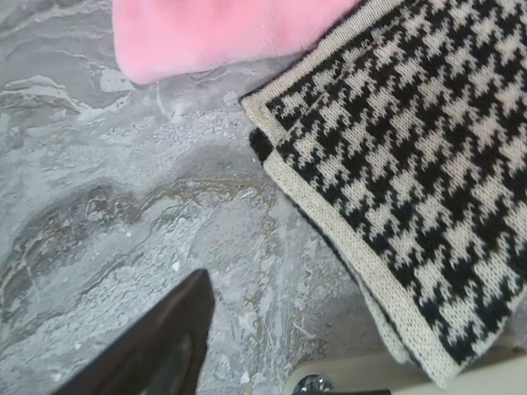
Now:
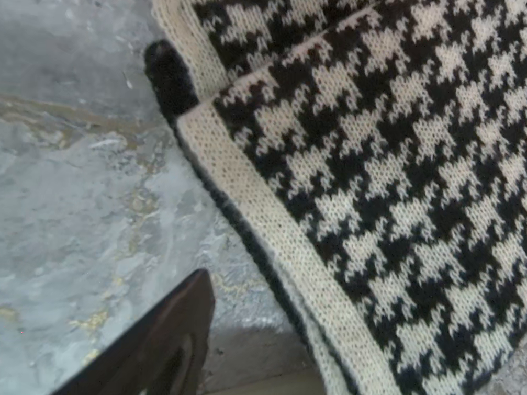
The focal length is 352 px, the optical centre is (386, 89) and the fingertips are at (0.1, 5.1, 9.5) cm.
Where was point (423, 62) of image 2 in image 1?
[387, 79]
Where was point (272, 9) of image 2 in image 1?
[304, 90]
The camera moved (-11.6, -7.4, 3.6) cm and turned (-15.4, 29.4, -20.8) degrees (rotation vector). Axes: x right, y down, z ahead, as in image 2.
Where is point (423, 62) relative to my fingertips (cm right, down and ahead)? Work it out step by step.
Same point in image 1: (387, 79)
Lens distortion: small
Without the rotation = (387, 79) rotated by (15.4, -29.4, 20.8) degrees = (212, -64)
Parallax in x = 212 − 423 = -211 px
Pixels from centre = 212 − 386 = -174 px
Depth = (focal length × move right − pixels from centre × move ahead) ÷ parallax = (352 × (-11.6) − (-174) × 3.6) ÷ (-211) = (-4083.2 − (-626.4)) ÷ (-211) = -3456.8 ÷ (-211) = 16.4 cm
Right of the camera = (x − centre x) × depth ÷ focal length = (423 − 386) × 16.4 ÷ 352 = 1.7 cm
Down from the camera = (y − centre y) × depth ÷ focal length = (62 − 89) × 16.4 ÷ 352 = -1.3 cm
Offset = (right, down, depth) − fingertips = (1.7, -1.3, 16.4) − (0.1, 5.1, 9.5) = (1.6, -6.4, 6.9) cm
Is that point where the fingertips would close? no
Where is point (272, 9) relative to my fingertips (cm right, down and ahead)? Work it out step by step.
Same point in image 1: (304, 90)
Lens distortion: small
Without the rotation = (304, 90) rotated by (15.4, -29.4, 20.8) degrees = (83, -106)
Parallax in x = 83 − 272 = -189 px
Pixels from centre = 83 − 386 = -303 px
Depth = (focal length × move right − pixels from centre × move ahead) ÷ parallax = (352 × (-11.6) − (-303) × 3.6) ÷ (-189) = (-4083.2 − (-1090.8)) ÷ (-189) = -2992.4 ÷ (-189) = 15.8 cm
Right of the camera ≈ -5.1 cm
Down from the camera ≈ -3.4 cm
Offset = (right, down, depth) − fingertips = (-5.1, -3.4, 15.8) − (0.1, 5.1, 9.5) = (-5.2, -8.5, 6.3) cm
Is that point where the fingertips would close? no
